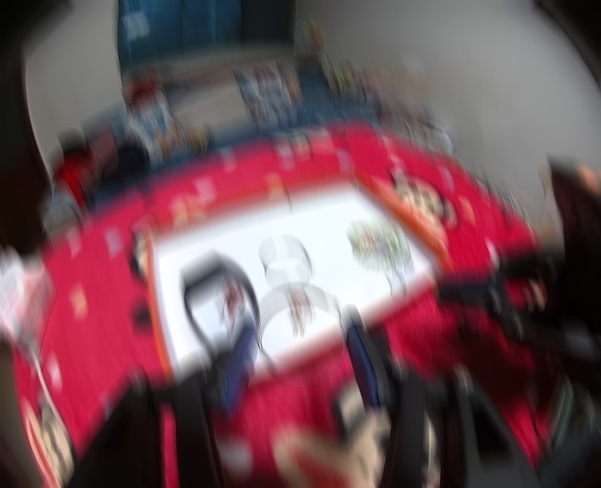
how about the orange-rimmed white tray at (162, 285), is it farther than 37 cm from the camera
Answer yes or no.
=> No
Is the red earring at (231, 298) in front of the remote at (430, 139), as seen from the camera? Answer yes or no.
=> Yes
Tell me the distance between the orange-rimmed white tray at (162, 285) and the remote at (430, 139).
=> 79 cm
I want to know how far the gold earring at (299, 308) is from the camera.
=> 21 cm
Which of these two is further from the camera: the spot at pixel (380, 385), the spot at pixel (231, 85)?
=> The spot at pixel (231, 85)
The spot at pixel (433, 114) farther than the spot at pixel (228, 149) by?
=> 24 cm
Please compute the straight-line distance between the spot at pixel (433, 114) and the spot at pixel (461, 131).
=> 28 cm
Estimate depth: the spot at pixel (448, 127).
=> 141 cm
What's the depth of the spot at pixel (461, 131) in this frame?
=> 134 cm
